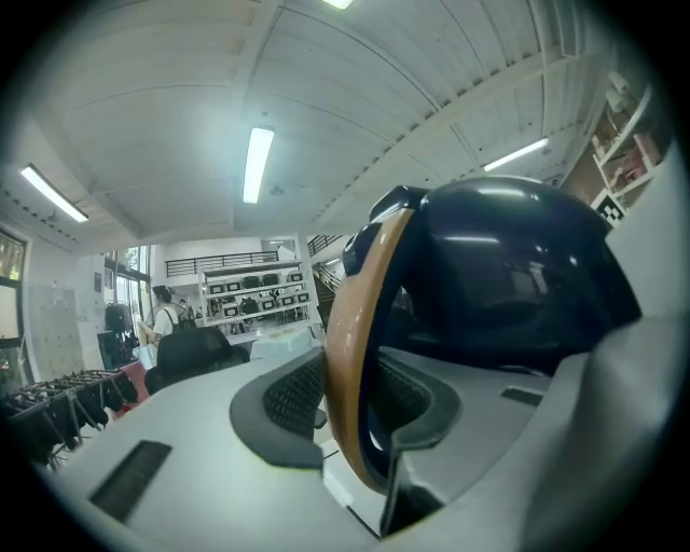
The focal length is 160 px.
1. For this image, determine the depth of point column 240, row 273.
2.77 m.
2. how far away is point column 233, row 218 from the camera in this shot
2.49 m.
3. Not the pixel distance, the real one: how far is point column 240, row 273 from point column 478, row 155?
4.89 m.
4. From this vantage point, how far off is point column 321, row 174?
2.22 m.
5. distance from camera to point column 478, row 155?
2.05 m.
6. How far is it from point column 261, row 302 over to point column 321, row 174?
2.37 m.
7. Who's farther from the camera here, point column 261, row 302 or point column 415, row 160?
Point column 261, row 302.
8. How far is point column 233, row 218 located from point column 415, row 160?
3.23 m.
